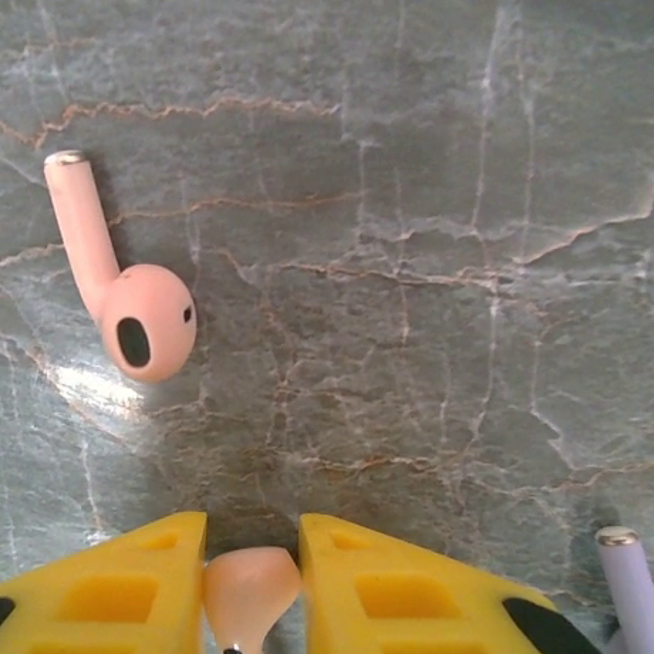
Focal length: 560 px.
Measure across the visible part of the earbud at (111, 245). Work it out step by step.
Physical size ≈ 3.3 cm
Endpoints: (68, 151), (172, 374)
Size in the image = √((172 - 68)² + (374 - 151)²) = 246 px
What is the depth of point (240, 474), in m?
0.090
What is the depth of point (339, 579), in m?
0.068
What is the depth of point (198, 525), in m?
0.083
